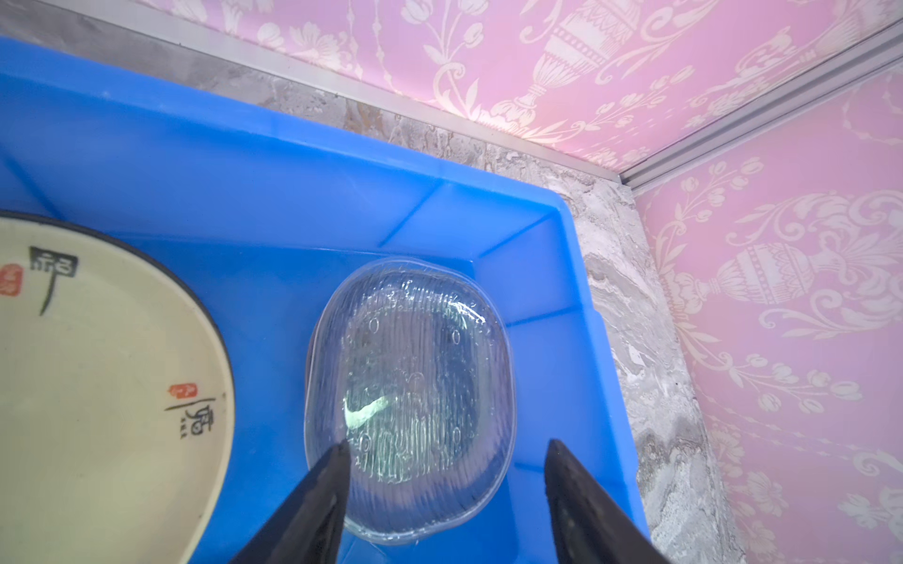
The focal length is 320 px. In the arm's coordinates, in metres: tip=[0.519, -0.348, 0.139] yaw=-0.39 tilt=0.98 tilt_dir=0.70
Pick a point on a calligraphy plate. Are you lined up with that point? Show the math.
Calligraphy plate: at (98, 365)
Where the gripper would land if lowered straight down: (343, 437)
Offset right in the image ≈ -0.100 m
Offset up in the image ≈ 0.029 m
Image right, in the arm's axes = (cos(yaw), sin(yaw)) = (cos(-0.39), sin(-0.39)) = (0.925, -0.380)
Image up, in the arm's axes = (-sin(yaw), cos(yaw)) = (0.380, 0.925)
Move = offset right * image right + offset up * image up = -0.100 * (0.925, -0.380) + 0.029 * (0.380, 0.925) = (-0.081, 0.065) m
Target = tip + move = (0.519, -0.348) + (-0.081, 0.065) = (0.438, -0.283) m
Length of the move = sqrt((-0.081)^2 + 0.065^2) = 0.104 m
Lined up (within 0.02 m)? 0.104 >= 0.02, so no
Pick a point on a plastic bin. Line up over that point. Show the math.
Plastic bin: at (293, 161)
Where the gripper would land if lowered straight down: (343, 437)
Offset right in the image ≈ -0.052 m
Offset up in the image ≈ 0.102 m
Image right, in the arm's axes = (cos(yaw), sin(yaw)) = (cos(-0.39), sin(-0.39)) = (0.925, -0.380)
Image up, in the arm's axes = (-sin(yaw), cos(yaw)) = (0.380, 0.925)
Move = offset right * image right + offset up * image up = -0.052 * (0.925, -0.380) + 0.102 * (0.380, 0.925) = (-0.009, 0.114) m
Target = tip + move = (0.519, -0.348) + (-0.009, 0.114) = (0.510, -0.234) m
Length of the move = sqrt((-0.009)^2 + 0.114^2) = 0.114 m
Lined up to begin with (within 0.02 m)? 0.114 >= 0.02, so no
